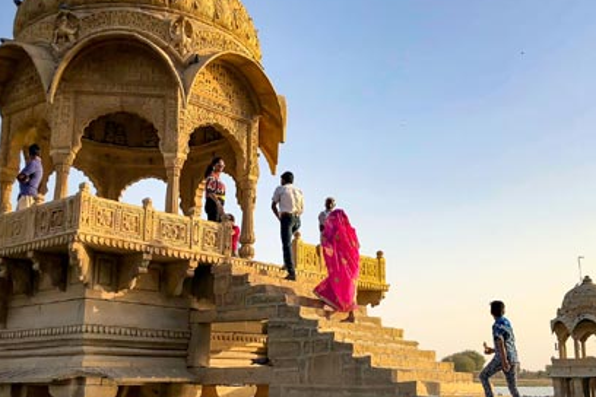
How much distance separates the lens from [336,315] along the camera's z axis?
11.6 metres

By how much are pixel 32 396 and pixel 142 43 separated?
20.4ft

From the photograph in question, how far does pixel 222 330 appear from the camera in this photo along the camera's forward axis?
13636 mm

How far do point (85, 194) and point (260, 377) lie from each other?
3.63 metres

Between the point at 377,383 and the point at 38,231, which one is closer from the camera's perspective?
the point at 377,383

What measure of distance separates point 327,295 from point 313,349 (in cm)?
176

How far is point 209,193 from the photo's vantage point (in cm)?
1399

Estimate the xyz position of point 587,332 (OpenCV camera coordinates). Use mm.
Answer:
(20827, 9606, 53160)

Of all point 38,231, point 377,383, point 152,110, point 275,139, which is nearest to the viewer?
point 377,383

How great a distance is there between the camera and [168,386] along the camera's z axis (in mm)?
12403

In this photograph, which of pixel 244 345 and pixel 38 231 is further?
pixel 244 345

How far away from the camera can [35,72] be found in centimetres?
1418

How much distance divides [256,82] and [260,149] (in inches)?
90.6

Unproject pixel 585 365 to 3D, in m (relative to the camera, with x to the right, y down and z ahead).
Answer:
(19.57, 11.41, 50.46)

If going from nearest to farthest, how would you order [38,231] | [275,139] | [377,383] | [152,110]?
[377,383] < [38,231] < [152,110] < [275,139]

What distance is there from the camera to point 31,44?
1378cm

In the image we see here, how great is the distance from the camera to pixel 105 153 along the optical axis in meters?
18.4

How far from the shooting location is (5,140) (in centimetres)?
1466

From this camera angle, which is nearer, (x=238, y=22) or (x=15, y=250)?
(x=15, y=250)

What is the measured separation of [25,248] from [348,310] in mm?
5011

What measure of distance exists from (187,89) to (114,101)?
4.34 ft

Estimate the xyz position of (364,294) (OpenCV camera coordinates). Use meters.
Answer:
(1.44, 2.07, 16.24)

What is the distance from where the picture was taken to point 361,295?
16215 millimetres
